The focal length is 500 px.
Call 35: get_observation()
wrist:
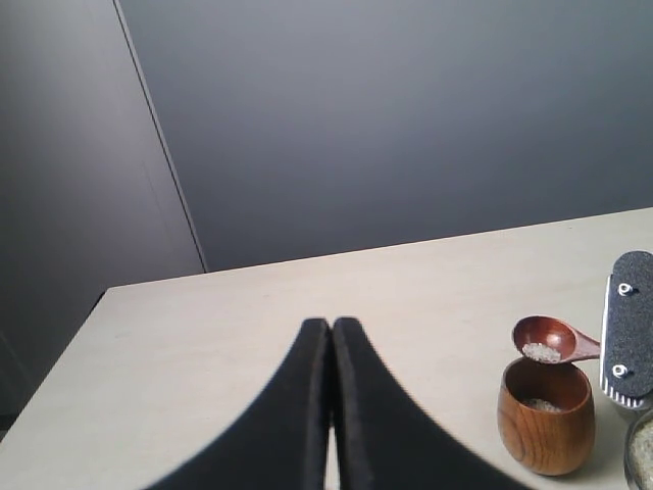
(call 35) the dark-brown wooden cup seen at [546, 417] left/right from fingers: right 16.4 cm
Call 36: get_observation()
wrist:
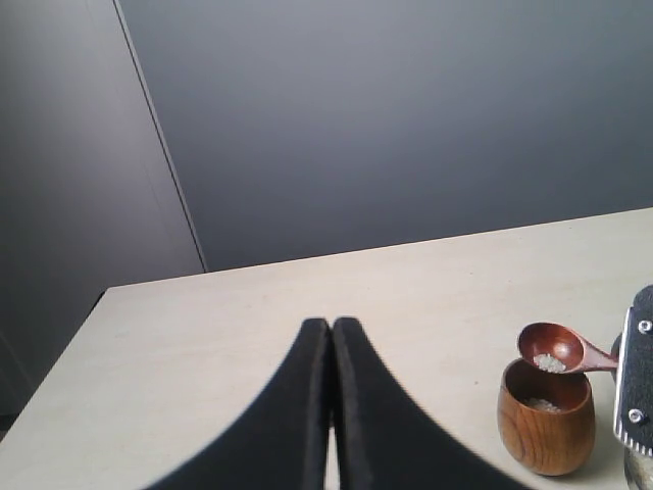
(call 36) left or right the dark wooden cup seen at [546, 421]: right
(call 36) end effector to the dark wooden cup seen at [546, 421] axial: 20.4 cm
